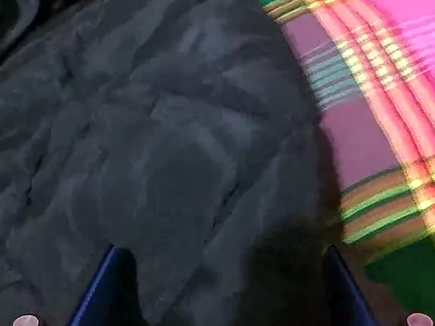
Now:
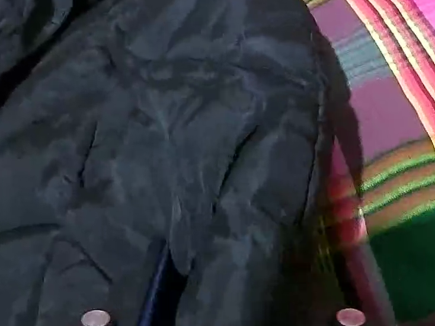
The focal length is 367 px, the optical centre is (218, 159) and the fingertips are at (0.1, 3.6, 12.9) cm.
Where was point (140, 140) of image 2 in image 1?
[87, 156]
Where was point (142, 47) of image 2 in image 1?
[102, 59]
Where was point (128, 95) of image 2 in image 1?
[83, 109]
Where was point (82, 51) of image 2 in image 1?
[39, 60]
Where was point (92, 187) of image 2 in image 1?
[38, 206]
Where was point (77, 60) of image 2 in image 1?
[34, 68]
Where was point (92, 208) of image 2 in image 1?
[36, 228]
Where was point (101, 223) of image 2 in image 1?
[42, 243]
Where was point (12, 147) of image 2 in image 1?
out of view
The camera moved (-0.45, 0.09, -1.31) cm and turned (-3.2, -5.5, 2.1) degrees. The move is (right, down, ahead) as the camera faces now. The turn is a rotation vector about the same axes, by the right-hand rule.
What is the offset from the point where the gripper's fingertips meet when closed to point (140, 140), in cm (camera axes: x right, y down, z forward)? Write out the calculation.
Same point in image 1: (87, 156)
Lens distortion: too large to triangulate
Estimated depth ≈ 15.8 cm
Right of the camera = (x - centre x) × depth / focal length = (140 - 218) × 15.8 / 367 = -3.4 cm
Down from the camera = (y - centre y) × depth / focal length = (140 - 159) × 15.8 / 367 = -0.8 cm
From the fingertips = (right, down, depth) - fingertips = (-3.4, -0.8, 15.8) - (0.1, 3.6, 12.9) = (-3.5, -4.4, 2.9) cm
Between the fingers? no
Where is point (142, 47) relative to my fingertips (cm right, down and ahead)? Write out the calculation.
Same point in image 1: (102, 59)
Lens distortion: too large to triangulate
Estimated depth ≈ 19.9 cm
Right of the camera ≈ -4.3 cm
Down from the camera ≈ -6.4 cm
From the fingertips = (right, down, depth) - fingertips = (-4.3, -6.4, 19.9) - (0.1, 3.6, 12.9) = (-4.4, -10.0, 7.0) cm
Between the fingers? no
